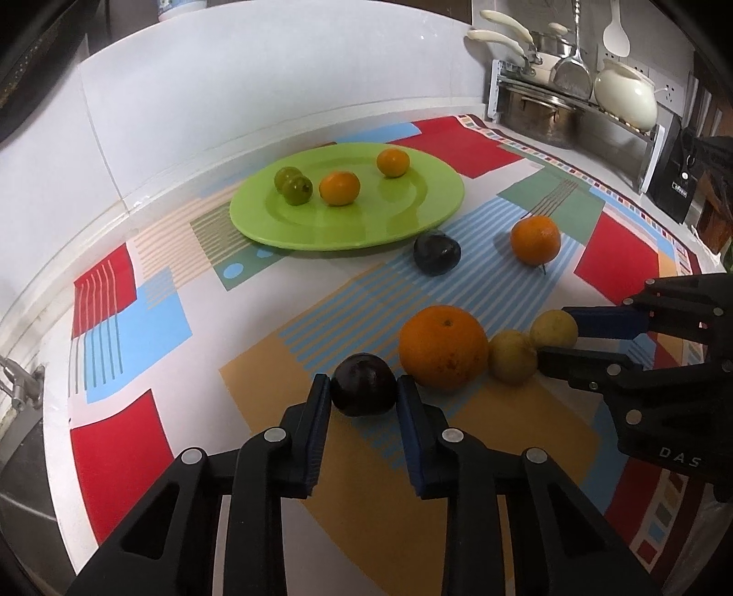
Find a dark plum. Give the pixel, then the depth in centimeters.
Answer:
(363, 385), 10.6 centimeters

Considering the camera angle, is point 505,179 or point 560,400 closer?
point 560,400

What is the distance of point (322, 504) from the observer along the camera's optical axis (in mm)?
101

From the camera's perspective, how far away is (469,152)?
341 millimetres

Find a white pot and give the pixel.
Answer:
(626, 94)

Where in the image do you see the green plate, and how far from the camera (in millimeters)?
(412, 216), 210 millimeters

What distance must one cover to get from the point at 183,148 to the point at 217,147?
0.141 feet

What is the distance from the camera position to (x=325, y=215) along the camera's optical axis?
0.229 metres

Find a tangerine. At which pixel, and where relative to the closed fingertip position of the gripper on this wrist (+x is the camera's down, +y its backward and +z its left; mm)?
[535,240], offset (-84, -34, -120)

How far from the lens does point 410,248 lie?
201mm

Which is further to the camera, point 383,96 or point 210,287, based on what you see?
point 383,96

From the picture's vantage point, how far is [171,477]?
53mm

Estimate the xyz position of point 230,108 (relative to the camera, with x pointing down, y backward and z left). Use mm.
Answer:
(-233, -236, 153)

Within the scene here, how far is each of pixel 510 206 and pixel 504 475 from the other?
0.261 metres

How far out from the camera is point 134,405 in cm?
12.8

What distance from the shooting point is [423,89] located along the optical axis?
0.385m

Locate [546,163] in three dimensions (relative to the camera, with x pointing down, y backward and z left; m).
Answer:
(-0.244, -0.344, -0.303)

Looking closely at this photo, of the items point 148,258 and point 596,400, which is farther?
point 148,258

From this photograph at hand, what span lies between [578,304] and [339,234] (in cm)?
18.5

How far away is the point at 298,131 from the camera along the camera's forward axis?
1.000 ft

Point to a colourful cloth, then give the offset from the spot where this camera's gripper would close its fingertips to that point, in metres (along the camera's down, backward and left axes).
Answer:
(151, 440), offset (0.040, 0.016, 0.121)

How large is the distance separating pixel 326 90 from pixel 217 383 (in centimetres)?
37.4
